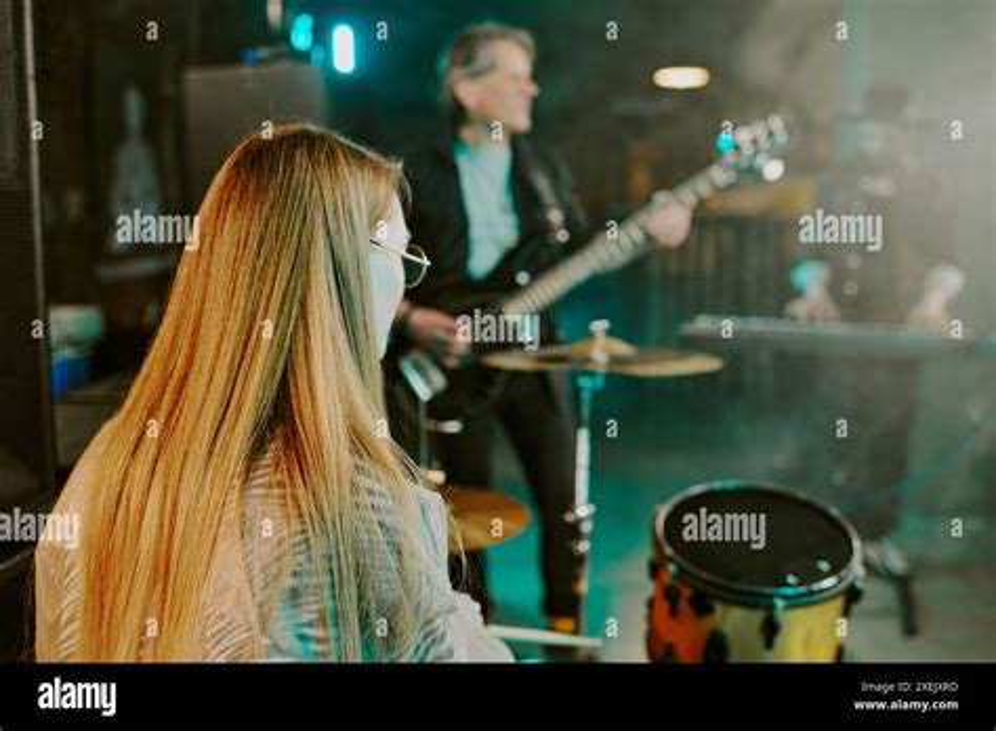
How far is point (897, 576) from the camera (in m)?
2.973
